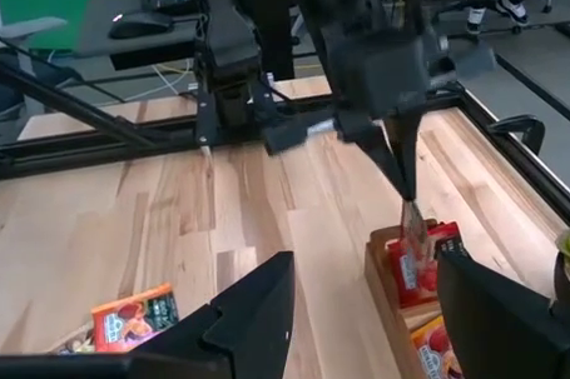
| gripper translation to the wooden tray at <381, 277> | 0.032 meters right, then 0.146 meters down, then 0.228 meters forward |
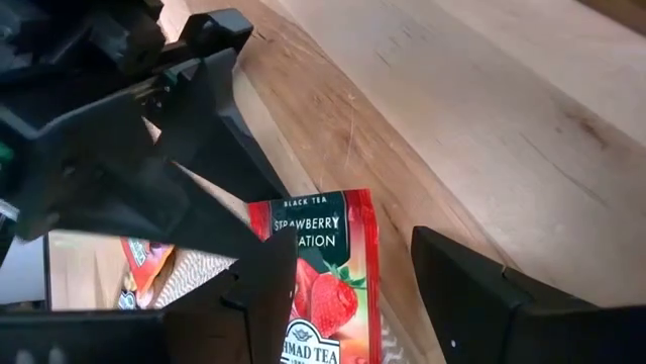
| gripper translation to the red strawberry sachet at <333, 335> | 0.009 meters left, then 0.037 meters down, then 0.005 meters back |
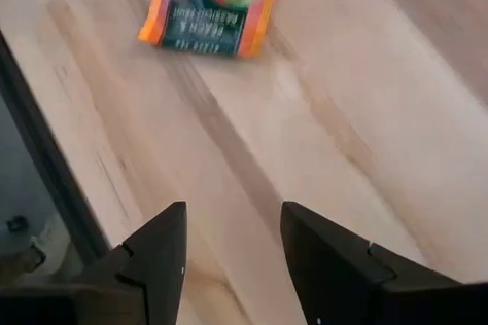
| gripper translation to the orange peach-and-passion-fruit tea sachet at <212, 5> | 0.009 meters left, then 0.068 meters up, then 0.086 meters forward |
